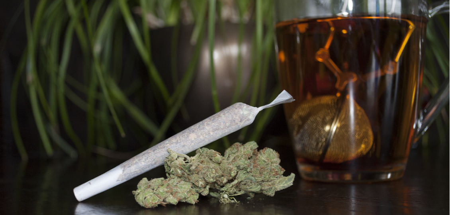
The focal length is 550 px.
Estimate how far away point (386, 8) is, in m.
0.262
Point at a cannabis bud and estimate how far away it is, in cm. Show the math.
Pixel: (215, 175)
Endpoints: (132, 191), (293, 174)
Span in the image = √((293 − 132)² + (191 − 174)²) = 162 px
Physical span ≈ 6.8 cm
Distance from the camera = focal length × physical span / span in the image = 550 × 6.8 / 162 = 23.1 cm
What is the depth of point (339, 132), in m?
0.273
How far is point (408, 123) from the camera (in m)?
0.280
